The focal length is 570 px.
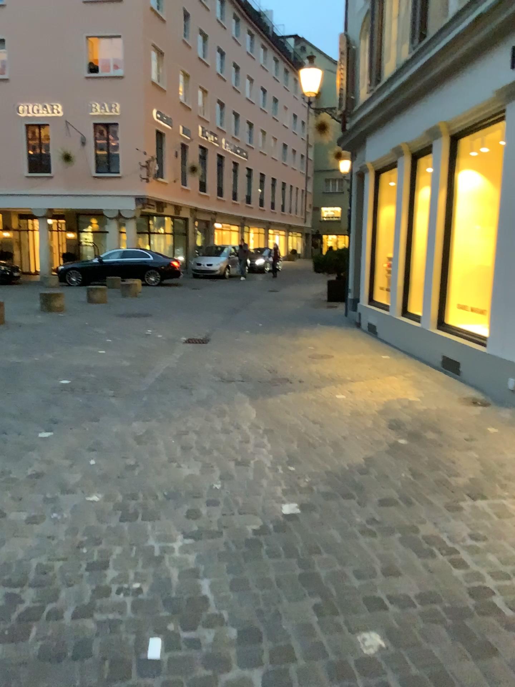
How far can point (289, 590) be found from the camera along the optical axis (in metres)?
2.21

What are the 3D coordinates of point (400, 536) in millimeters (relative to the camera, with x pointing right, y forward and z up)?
(658, 2604, -922)

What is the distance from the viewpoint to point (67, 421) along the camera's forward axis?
4.32 metres

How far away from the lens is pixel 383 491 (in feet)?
10.2

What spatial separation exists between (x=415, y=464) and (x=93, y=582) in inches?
80.3

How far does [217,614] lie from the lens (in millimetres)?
2061

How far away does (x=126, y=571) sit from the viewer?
7.65ft

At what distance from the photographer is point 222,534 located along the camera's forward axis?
2.64m

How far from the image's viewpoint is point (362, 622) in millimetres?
2014

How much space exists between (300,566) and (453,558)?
0.66m

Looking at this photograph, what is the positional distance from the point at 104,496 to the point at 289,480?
103 centimetres

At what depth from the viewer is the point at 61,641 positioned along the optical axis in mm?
1906

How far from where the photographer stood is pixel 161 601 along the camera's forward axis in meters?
2.14

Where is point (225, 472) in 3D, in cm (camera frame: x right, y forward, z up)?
(-18, 337, -81)

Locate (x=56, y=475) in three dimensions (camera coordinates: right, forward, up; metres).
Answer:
(-1.18, 3.34, -0.82)
